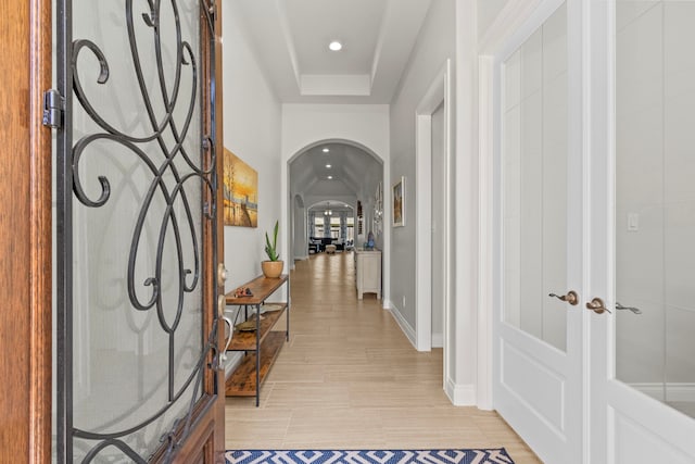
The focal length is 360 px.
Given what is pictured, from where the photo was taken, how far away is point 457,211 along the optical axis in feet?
8.05

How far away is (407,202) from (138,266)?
3604 mm

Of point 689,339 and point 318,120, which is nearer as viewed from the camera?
point 689,339

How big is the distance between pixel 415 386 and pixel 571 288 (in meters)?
1.59

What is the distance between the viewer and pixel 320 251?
22.9m

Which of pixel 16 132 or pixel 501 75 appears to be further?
pixel 501 75

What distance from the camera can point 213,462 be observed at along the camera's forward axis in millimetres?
1181

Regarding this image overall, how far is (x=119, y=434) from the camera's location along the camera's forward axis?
78cm

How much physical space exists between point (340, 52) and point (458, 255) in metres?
3.10

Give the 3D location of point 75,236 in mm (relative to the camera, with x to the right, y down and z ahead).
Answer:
(-518, 8, 686)

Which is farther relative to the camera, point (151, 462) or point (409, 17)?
point (409, 17)

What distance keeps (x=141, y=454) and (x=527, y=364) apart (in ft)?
5.93

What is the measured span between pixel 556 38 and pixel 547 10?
6.0 inches

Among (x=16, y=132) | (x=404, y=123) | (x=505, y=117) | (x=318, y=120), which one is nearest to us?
(x=16, y=132)

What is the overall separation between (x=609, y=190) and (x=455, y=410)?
170 cm

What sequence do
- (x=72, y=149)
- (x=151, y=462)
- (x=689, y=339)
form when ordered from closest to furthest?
(x=72, y=149) < (x=151, y=462) < (x=689, y=339)

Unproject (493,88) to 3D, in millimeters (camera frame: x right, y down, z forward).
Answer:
(924, -907, 2275)

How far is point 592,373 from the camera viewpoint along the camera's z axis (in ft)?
4.70

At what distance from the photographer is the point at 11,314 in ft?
1.71

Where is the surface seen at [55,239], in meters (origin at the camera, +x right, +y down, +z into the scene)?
(-0.50, 0.01, 0.61)

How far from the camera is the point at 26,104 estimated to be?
1.79 ft

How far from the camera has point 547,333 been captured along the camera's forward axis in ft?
5.79

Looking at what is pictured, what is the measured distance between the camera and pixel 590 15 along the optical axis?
4.72 ft
